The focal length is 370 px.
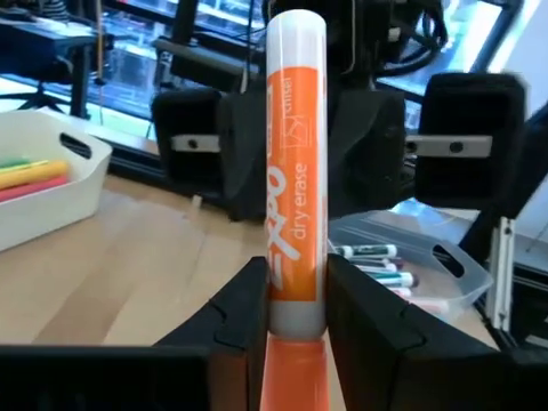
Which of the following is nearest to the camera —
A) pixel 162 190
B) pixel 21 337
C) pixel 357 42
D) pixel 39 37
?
pixel 357 42

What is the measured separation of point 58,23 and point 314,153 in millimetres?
1955

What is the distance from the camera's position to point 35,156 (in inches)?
17.41

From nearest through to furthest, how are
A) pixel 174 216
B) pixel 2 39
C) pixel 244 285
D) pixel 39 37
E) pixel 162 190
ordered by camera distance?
pixel 244 285, pixel 174 216, pixel 162 190, pixel 39 37, pixel 2 39

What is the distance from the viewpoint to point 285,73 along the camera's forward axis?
10.0 cm

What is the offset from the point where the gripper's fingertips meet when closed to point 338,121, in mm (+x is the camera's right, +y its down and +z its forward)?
(26, -59, 64)

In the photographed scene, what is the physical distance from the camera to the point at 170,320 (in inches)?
12.96

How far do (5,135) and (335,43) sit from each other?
1.330 feet

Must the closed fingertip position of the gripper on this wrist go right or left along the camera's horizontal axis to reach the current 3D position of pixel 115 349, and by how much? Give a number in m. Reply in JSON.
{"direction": "left", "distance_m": 0.019}

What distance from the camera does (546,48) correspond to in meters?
2.485

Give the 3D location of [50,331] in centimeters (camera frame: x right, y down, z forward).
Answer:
(-17.6, 9.9, 27.8)

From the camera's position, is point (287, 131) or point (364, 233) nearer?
point (287, 131)

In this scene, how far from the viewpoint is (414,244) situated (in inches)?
20.87

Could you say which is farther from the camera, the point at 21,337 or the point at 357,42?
the point at 21,337

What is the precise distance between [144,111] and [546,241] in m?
3.256

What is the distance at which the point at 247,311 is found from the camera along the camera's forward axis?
2.77 inches

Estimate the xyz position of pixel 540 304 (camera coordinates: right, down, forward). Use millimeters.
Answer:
(383, 142, 549)

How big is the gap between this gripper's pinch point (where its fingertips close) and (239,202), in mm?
44

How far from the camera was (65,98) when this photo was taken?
6.643 ft

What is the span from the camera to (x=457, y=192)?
7.66 inches

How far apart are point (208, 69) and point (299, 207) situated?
2.538ft

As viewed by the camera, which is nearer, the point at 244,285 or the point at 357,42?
the point at 244,285

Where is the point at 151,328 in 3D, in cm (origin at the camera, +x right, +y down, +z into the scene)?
(-10.7, 10.7, 31.3)

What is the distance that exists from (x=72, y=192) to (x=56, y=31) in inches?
59.26

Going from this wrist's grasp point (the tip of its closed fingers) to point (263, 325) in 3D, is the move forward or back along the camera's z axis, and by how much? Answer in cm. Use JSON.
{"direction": "back", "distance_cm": 2.5}

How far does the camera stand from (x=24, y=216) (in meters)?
0.332

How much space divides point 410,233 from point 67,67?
1866 mm
